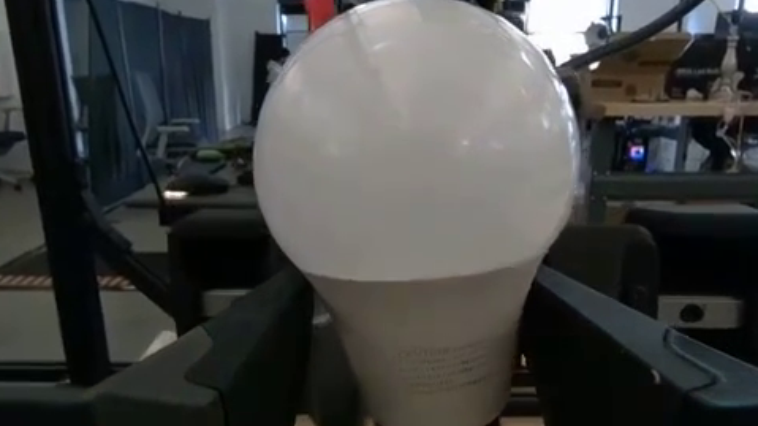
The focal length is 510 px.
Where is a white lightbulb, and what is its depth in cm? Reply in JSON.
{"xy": [416, 141], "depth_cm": 6.9}
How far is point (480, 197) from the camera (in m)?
0.07
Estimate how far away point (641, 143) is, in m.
3.84
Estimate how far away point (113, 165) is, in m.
4.20
